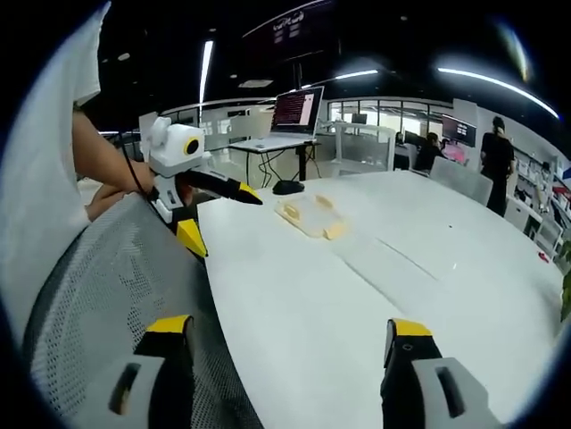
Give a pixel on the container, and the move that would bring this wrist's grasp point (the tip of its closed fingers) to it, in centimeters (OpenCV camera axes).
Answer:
(310, 214), offset (4.7, -8.6, 31.2)

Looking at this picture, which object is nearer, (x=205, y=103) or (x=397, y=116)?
(x=397, y=116)

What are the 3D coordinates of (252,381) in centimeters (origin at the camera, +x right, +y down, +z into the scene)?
(-3.5, 15.6, 14.3)

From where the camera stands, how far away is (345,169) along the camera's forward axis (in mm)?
1329

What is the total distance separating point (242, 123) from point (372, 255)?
5154 millimetres

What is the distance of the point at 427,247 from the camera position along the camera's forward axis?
0.31 m

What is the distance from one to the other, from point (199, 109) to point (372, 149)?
4959mm

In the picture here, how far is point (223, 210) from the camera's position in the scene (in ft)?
1.63

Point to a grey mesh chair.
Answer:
(115,286)

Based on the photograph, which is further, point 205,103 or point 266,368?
point 205,103

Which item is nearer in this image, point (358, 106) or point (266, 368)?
point (266, 368)

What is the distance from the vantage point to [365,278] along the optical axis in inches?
10.32

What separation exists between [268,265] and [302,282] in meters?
0.07

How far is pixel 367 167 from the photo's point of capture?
124.0cm

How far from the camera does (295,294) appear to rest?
24.7cm

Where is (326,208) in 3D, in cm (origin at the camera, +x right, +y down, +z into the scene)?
(10.0, -4.8, 45.1)

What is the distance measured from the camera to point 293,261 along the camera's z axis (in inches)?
12.13

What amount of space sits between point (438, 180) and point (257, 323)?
1098 millimetres

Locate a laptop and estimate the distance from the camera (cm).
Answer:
[290, 121], 76.7 cm

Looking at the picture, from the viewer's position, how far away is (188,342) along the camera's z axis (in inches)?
2.92
